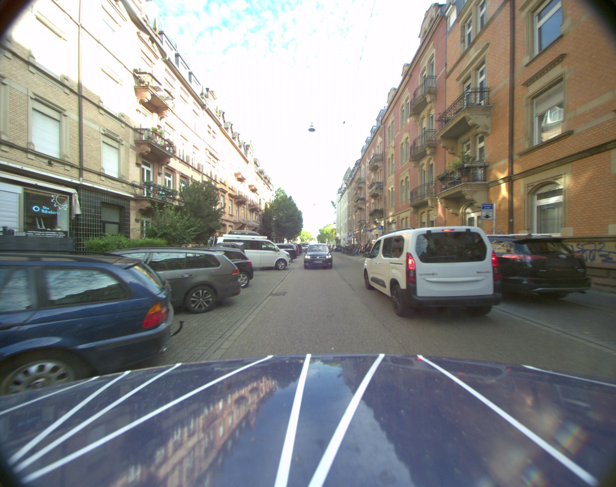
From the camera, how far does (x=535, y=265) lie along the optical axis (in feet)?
15.6

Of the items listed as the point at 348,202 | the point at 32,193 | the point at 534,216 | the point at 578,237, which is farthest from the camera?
the point at 348,202

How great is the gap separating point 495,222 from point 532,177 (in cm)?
202

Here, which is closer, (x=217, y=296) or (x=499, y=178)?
(x=217, y=296)

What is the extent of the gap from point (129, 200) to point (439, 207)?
19.8m

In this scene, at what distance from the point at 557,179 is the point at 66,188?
20.2 m

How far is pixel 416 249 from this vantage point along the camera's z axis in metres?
4.11

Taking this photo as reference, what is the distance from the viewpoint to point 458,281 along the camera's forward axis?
3.83 metres

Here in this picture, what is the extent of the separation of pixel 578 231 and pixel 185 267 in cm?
1134

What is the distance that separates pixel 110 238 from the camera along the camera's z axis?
10.7 m

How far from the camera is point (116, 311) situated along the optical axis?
87.7 inches

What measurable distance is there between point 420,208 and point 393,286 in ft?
46.9

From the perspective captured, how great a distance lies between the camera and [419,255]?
3983 mm

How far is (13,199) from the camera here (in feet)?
27.8

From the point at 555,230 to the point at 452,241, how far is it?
293 inches

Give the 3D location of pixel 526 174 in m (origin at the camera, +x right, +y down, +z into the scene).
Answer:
(8.22, -2.69, 8.16)

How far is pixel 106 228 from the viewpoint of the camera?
12.6 m

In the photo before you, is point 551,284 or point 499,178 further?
point 499,178

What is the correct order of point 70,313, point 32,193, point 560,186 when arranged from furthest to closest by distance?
point 32,193, point 560,186, point 70,313

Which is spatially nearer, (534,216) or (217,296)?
(217,296)

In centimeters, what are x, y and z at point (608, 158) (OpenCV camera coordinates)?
(836, -244, 604)

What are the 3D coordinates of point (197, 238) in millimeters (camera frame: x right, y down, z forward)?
(-8296, -525, 15999)

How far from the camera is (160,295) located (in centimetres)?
298
